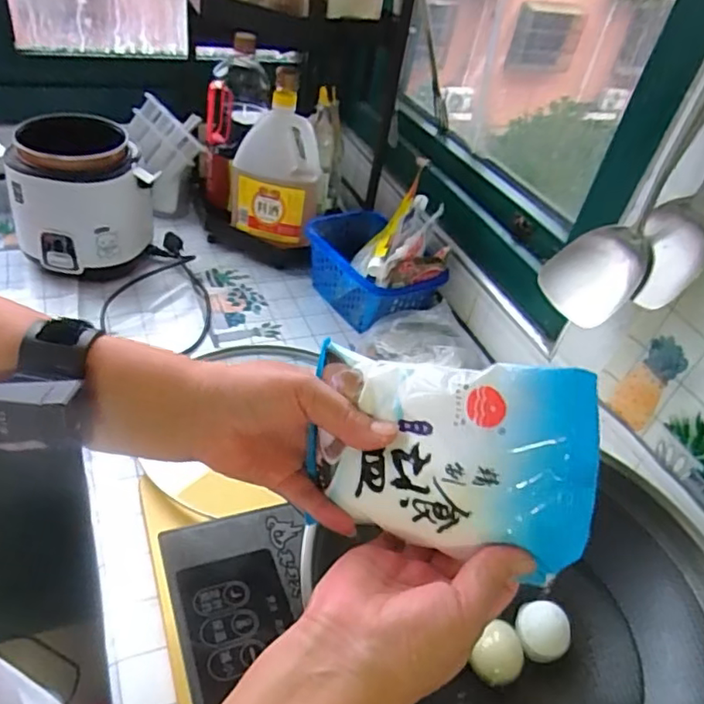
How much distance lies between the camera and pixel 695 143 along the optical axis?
54.4 cm

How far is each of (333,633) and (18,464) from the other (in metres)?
0.533

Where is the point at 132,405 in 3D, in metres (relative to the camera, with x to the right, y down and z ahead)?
(-0.123, 0.030, 0.321)

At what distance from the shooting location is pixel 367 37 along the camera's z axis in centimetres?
84.4

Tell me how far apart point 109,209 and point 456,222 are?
1.665ft

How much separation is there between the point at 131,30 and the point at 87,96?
5.23 inches

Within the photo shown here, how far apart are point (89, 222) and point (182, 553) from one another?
1.842ft

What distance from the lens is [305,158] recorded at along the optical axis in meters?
0.997

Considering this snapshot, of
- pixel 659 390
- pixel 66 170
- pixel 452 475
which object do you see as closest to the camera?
pixel 452 475

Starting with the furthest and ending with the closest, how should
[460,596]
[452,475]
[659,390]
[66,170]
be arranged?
[66,170]
[659,390]
[452,475]
[460,596]

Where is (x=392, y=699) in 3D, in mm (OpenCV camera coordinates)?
(18, 152, 247)

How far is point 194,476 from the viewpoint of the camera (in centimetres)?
84.6

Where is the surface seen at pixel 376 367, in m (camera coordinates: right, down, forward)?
(0.014, 0.009, 0.340)

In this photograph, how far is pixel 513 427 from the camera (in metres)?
0.297

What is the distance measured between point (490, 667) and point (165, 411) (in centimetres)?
31.9

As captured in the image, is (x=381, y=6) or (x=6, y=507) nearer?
(x=6, y=507)

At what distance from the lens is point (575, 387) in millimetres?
282

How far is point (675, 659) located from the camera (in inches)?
17.84

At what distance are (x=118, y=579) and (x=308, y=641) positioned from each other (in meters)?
0.412

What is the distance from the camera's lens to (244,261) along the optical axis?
103.5cm

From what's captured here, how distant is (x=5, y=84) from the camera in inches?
38.60

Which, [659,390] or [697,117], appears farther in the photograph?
[659,390]
